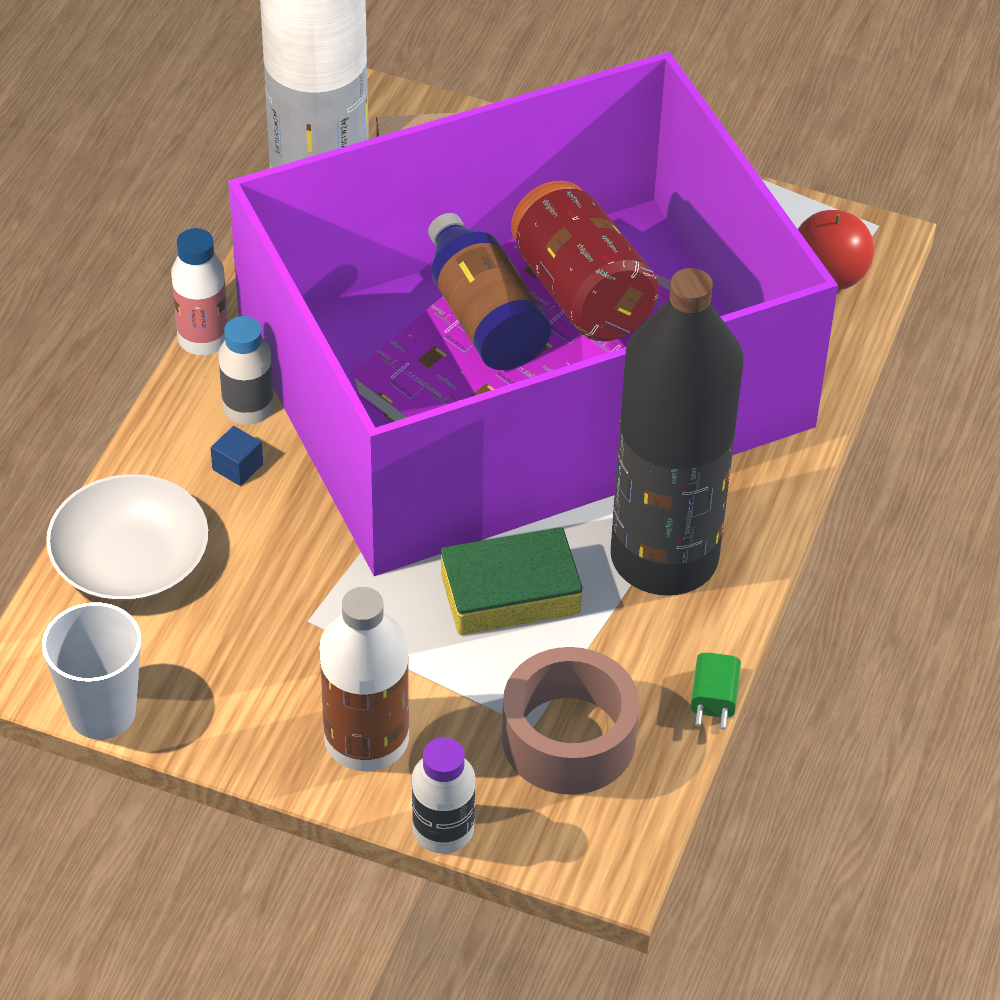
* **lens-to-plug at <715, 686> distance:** 2.20 m
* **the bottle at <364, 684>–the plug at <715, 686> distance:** 0.29 m
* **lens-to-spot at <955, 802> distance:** 3.31 m
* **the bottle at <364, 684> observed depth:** 2.09 m
